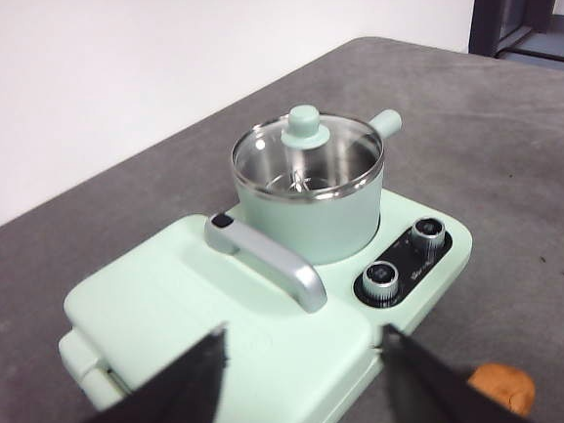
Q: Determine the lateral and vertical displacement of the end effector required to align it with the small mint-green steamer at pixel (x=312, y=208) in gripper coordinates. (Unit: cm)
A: Move the gripper 0.7 cm to the right and 5.0 cm down.
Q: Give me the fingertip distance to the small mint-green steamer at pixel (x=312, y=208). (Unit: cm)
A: Estimated at 28.8 cm.
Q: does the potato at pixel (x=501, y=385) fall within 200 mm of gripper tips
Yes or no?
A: no
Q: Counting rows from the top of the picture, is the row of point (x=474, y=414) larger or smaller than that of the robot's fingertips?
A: The row number is larger for point (x=474, y=414).
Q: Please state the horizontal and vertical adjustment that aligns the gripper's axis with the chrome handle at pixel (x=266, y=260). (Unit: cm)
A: To line the gripper up with the chrome handle at pixel (x=266, y=260) in its own frame, it should move 3.3 cm to the left and 8.2 cm down.
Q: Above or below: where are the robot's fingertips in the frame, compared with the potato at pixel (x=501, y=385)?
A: The robot's fingertips appear above the potato at pixel (x=501, y=385) in the frame.
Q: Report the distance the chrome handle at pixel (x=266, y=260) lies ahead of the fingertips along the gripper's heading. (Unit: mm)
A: That'd be 239 mm.
